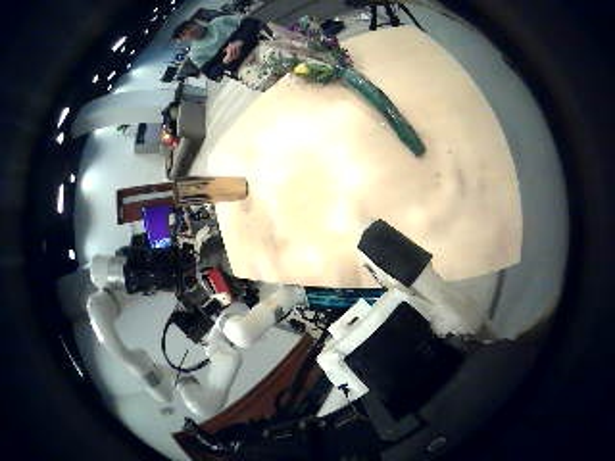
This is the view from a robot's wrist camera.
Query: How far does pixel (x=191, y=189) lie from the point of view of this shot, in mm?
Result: 388 mm, roughly.
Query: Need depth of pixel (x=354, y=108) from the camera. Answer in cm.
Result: 30 cm.
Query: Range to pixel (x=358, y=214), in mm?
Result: The camera is 357 mm from pixel (x=358, y=214).
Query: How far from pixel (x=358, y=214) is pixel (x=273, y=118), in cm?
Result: It's about 44 cm.
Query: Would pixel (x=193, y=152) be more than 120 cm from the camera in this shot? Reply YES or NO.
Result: YES.
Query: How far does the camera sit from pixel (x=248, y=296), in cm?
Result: Around 202 cm.
